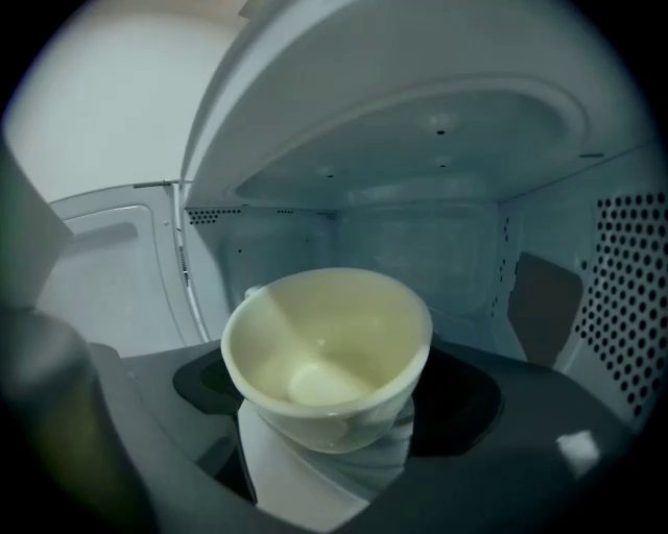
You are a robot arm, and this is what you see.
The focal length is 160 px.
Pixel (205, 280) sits 16.4 cm from the camera.
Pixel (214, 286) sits 17.4 cm from the camera.
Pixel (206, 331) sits 16.5 cm from the camera.
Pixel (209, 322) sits 16.9 cm from the camera.
